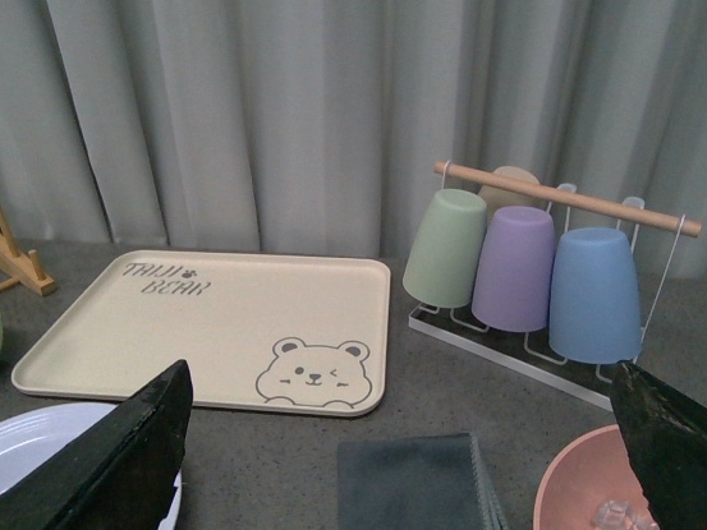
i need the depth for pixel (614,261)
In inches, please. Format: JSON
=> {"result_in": 16.6}
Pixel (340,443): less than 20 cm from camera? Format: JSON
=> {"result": false}
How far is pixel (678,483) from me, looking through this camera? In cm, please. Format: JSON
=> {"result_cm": 8.3}
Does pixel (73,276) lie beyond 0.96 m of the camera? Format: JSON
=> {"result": false}
